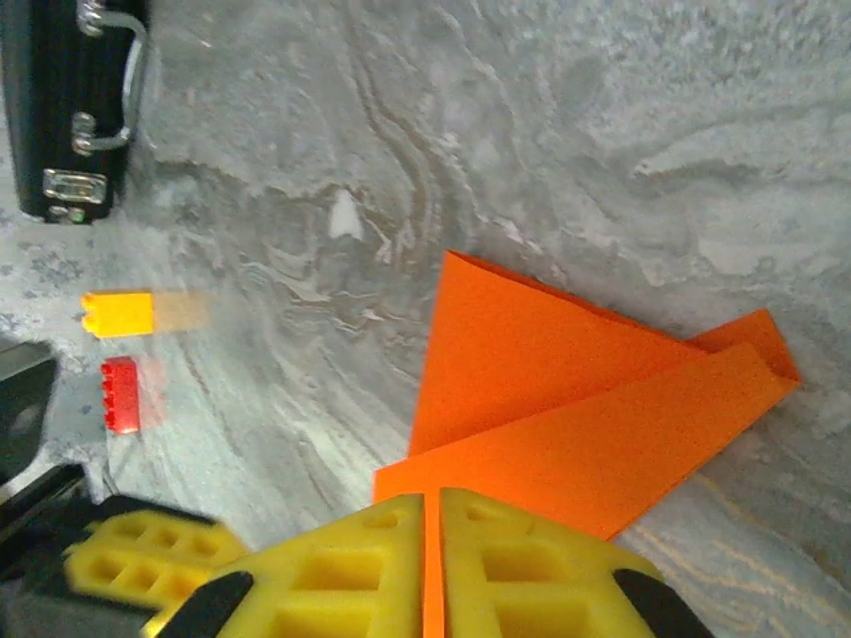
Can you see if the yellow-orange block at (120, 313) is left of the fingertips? Yes.
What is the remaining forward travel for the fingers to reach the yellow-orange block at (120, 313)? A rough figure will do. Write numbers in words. Twenty-eight centimetres.
